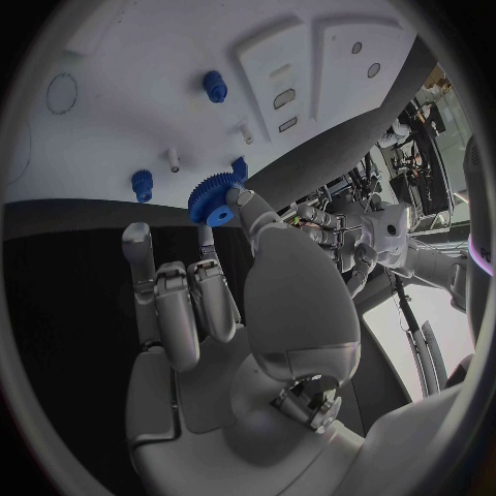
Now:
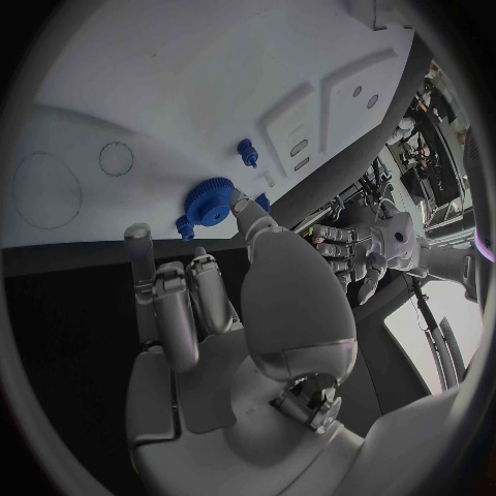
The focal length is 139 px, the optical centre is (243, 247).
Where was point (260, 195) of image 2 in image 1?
[238, 159]
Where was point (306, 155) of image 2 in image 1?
[293, 113]
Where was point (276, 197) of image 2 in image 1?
[258, 167]
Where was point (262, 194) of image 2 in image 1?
[241, 158]
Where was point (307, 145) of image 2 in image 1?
[294, 98]
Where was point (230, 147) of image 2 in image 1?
[193, 78]
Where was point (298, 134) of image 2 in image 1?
[282, 79]
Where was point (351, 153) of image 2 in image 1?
[345, 134]
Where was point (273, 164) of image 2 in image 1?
[252, 117]
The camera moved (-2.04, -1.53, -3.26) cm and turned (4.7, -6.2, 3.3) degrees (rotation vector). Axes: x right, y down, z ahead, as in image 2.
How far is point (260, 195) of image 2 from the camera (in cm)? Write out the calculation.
Match in image 1: (238, 159)
Lens distortion: too large to triangulate
Depth ≈ 21.4 cm
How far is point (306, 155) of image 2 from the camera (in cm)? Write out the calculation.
Match in image 1: (293, 113)
Lens distortion: too large to triangulate
Depth ≈ 16.2 cm
